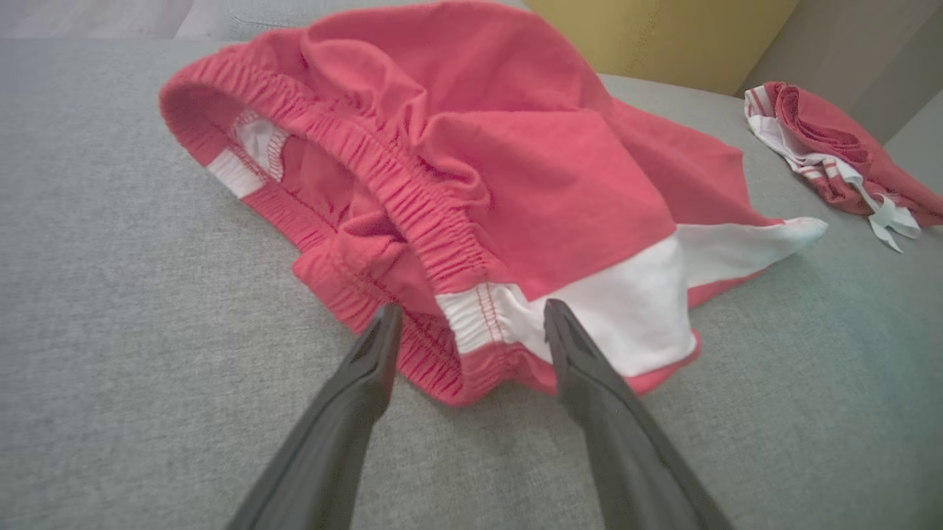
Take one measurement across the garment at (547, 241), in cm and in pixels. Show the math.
True size ~ 18.8 cm
Opposite edges: (296, 29), (688, 361)
Size in pixels = sqrt((688 - 296)**2 + (361 - 29)**2) = 514 px
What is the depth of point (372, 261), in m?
0.117
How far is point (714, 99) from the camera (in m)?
0.446
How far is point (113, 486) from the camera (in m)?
0.098
